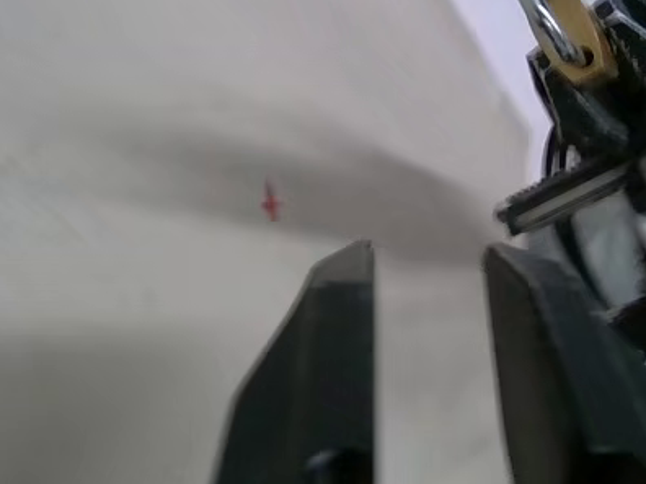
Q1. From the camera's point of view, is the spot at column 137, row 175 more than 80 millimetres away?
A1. Yes

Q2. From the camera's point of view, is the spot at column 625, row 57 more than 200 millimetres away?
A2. No

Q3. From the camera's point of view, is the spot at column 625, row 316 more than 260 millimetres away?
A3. No

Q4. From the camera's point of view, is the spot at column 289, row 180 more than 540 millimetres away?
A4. No

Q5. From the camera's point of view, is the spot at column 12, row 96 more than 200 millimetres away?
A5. No

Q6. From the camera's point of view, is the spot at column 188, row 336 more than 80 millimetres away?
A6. Yes

